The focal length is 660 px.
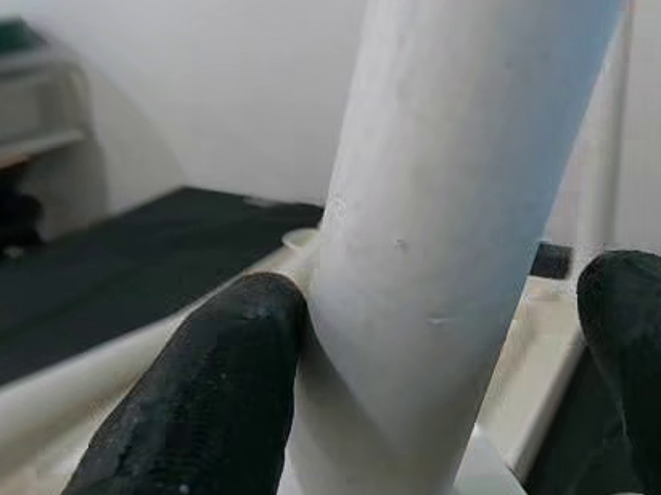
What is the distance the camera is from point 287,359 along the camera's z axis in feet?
0.28

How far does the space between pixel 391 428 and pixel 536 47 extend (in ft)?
0.18

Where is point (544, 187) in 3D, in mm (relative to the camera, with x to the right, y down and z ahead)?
(28, -8, 83)

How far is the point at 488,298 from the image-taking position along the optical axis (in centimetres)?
8.7

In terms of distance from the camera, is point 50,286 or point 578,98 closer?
point 578,98

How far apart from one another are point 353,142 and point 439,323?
0.088 feet

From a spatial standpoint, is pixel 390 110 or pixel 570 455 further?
pixel 570 455

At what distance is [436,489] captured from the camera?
0.341 ft

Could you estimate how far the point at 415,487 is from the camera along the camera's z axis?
0.10m

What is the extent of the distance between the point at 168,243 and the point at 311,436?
2.652ft

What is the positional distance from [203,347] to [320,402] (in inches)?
1.01

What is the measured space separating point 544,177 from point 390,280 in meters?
0.02

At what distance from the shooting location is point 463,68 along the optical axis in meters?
0.07

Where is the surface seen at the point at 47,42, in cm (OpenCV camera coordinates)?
(-44.4, -32.5, 106.5)

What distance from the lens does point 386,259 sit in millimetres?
85

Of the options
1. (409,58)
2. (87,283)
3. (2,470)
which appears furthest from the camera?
(87,283)

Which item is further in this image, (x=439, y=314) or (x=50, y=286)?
(x=50, y=286)

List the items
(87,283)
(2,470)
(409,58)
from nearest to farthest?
(409,58)
(2,470)
(87,283)

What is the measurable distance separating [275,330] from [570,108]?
1.82 inches

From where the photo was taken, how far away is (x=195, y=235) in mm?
893

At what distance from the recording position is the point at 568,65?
0.07 meters

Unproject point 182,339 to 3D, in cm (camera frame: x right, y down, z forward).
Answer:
(-1.7, 1.1, 7.9)

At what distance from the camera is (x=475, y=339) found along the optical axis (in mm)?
90
